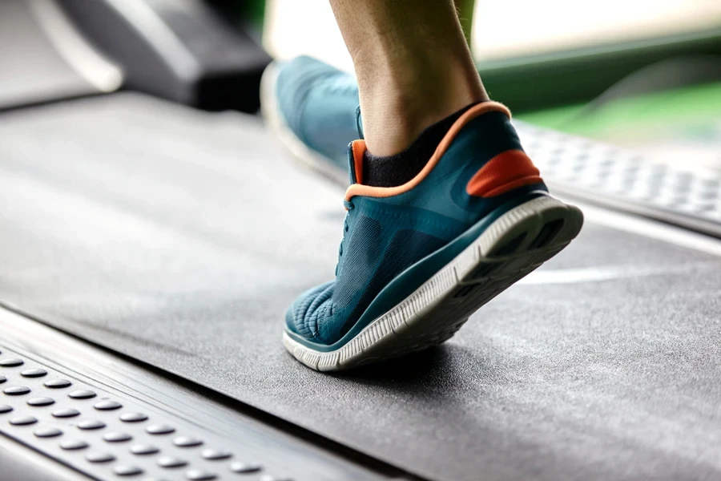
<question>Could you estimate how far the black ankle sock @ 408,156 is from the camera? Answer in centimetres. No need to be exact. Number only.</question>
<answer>102</answer>
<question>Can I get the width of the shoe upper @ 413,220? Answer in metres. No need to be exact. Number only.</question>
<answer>0.10</answer>
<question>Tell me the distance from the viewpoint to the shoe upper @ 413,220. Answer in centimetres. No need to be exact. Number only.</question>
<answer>102</answer>
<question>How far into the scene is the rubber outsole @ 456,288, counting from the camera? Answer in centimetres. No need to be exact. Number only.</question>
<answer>97</answer>
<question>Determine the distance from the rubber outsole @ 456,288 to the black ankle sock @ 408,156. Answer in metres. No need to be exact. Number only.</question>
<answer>0.12</answer>
